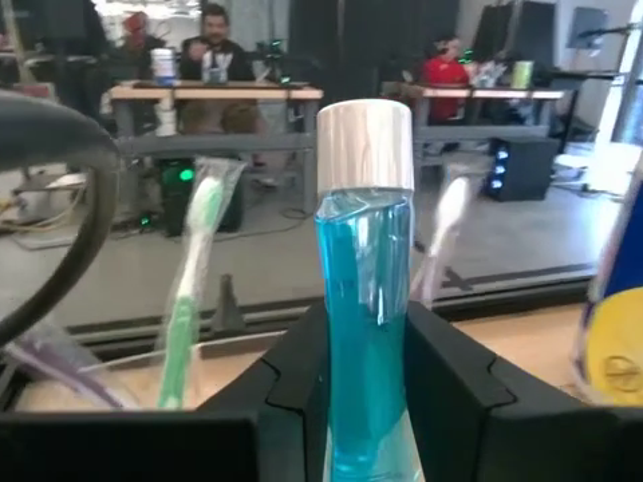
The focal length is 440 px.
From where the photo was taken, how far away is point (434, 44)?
11.938ft

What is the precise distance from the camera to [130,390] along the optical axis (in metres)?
0.304

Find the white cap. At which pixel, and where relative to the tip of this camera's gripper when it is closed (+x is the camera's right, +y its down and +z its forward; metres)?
[365,127], offset (-0.002, -0.045, -0.015)

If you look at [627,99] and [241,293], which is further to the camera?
[627,99]

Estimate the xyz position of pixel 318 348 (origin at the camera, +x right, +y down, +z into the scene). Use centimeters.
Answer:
(-0.1, 2.0, 7.9)

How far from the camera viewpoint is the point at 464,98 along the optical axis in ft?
11.650

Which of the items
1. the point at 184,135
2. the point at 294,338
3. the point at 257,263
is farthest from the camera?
the point at 184,135

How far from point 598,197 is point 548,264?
1.751m

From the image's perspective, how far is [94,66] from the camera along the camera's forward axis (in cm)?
306.7

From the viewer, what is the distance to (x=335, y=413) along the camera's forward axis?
0.095 metres

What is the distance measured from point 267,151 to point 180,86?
692 mm

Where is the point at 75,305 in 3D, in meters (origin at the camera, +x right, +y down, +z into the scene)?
(-1.175, 0.311, 2.072)

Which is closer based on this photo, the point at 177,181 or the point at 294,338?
the point at 294,338

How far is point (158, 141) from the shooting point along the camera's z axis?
2878 millimetres

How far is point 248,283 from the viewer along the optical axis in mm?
2308

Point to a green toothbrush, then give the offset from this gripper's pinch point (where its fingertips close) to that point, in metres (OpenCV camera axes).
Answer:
(188, 275), offset (-0.080, -0.002, 0.115)

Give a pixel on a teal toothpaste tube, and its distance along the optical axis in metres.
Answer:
(363, 308), 0.093 metres

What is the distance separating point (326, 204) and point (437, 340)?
0.037 meters

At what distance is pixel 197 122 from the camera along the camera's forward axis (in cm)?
312.6

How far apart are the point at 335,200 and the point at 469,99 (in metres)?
3.867
